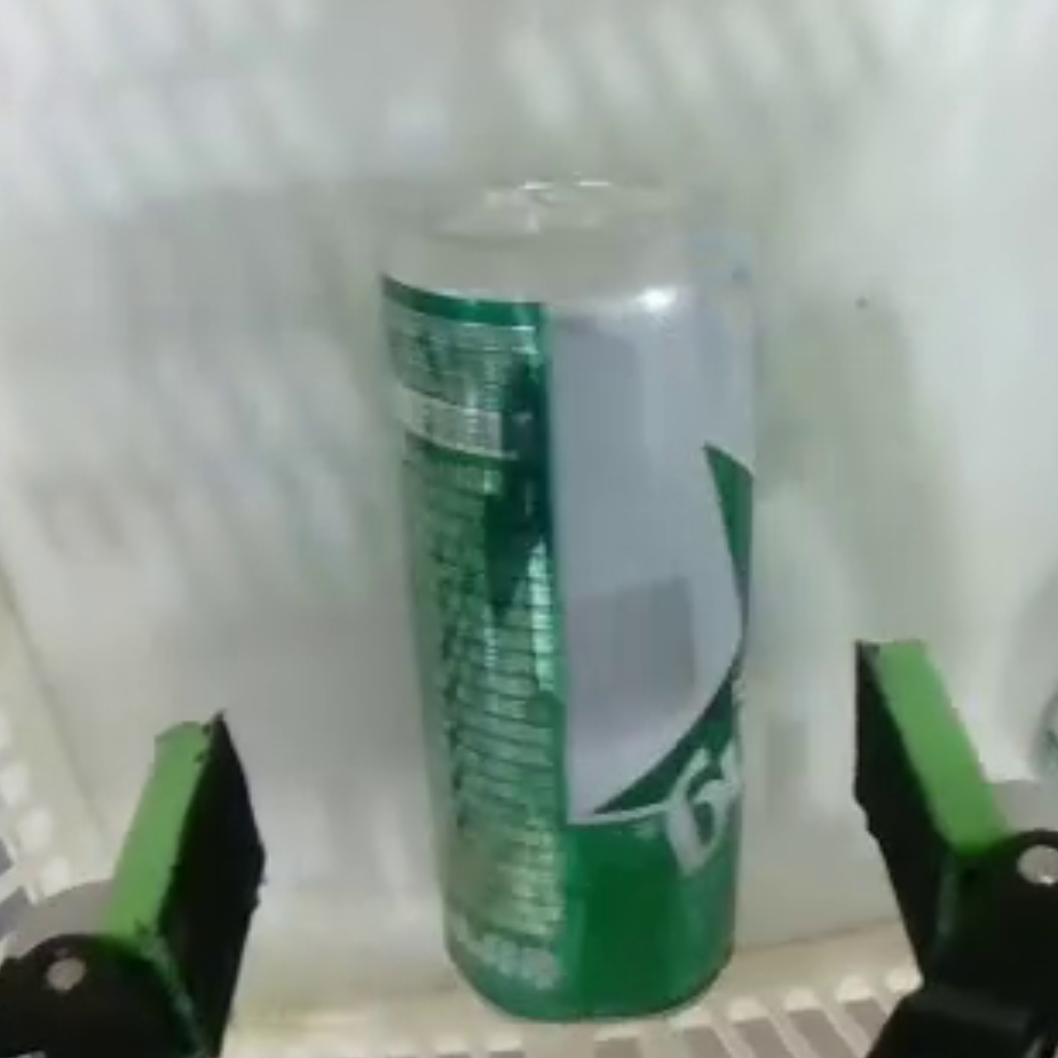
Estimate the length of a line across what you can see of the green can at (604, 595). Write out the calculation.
Actual span ≈ 4.7 cm
Opposite edges: (410, 615), (752, 581)
Apparent span = √((752 − 410)² + (615 − 581)²) = 344 px
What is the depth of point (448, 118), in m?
0.19
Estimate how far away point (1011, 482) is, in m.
0.21
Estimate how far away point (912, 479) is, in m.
0.21
